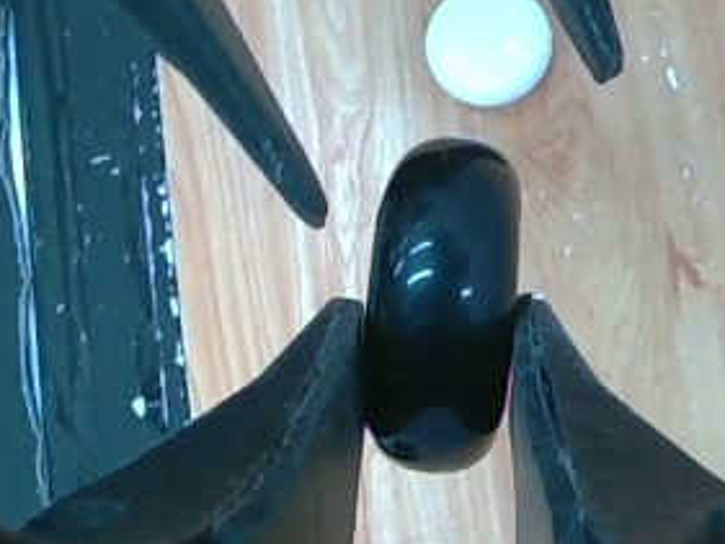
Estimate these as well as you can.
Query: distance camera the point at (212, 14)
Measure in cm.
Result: 18.2cm.
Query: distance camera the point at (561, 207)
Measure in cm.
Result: 38.8cm.
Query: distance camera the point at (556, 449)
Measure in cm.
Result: 9.0cm.
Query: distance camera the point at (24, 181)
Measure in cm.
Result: 44.4cm.
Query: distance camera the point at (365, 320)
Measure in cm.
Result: 13.8cm.
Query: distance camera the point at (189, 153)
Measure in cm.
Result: 42.8cm.
